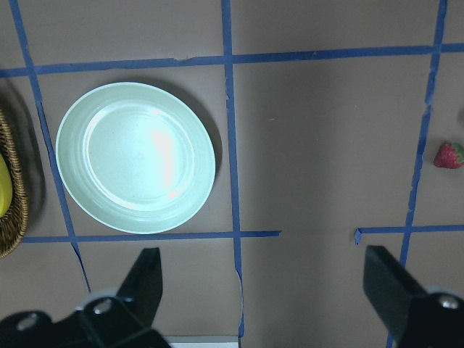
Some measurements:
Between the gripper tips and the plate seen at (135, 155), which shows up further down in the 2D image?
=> The gripper tips.
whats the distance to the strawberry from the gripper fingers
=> 34.9 cm.
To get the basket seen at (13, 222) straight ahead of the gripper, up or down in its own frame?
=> Down.
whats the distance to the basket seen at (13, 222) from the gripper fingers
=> 43.6 cm.
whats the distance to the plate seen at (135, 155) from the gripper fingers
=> 31.4 cm.
